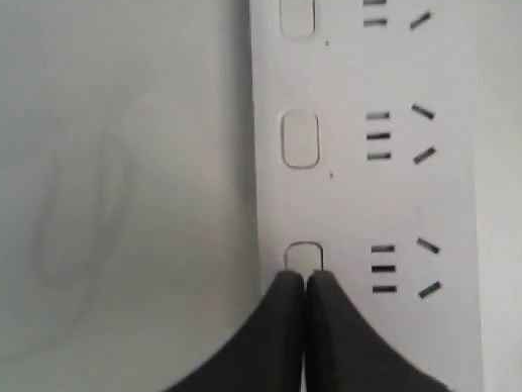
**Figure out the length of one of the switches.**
1.8 cm

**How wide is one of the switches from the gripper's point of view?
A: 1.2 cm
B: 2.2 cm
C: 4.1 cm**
A

